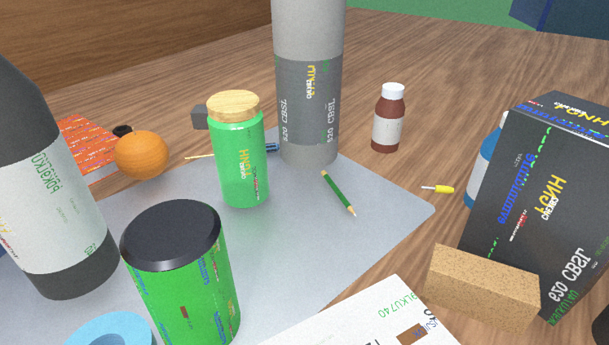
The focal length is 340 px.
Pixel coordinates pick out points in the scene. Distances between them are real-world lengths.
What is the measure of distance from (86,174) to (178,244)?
1.053 feet

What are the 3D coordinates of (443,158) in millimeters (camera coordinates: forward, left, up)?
(510, -207, 20)

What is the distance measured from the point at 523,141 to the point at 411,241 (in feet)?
0.524

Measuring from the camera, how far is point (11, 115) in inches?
9.20

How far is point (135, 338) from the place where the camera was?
27.5cm

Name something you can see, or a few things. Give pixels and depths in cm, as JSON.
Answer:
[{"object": "pencil", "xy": [337, 192], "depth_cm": 43.8}, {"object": "can", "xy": [183, 276], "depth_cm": 21.5}, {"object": "box", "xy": [562, 195], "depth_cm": 25.7}, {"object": "bottle", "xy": [388, 119], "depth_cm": 48.8}]

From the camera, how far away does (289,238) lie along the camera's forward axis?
38.5 centimetres

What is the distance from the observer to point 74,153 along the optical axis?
0.494 m

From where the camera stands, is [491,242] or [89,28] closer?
[491,242]

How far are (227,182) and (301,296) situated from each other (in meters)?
0.155

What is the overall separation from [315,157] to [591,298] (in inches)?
12.93

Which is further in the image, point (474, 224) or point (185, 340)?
point (474, 224)

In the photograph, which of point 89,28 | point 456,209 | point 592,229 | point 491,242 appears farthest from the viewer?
point 89,28

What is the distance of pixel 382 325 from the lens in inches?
11.03

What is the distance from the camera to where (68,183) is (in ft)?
0.929

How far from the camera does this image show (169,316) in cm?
23.6

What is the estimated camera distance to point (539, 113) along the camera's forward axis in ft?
0.853

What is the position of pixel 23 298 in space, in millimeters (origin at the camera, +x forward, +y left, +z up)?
(327, 268, -120)
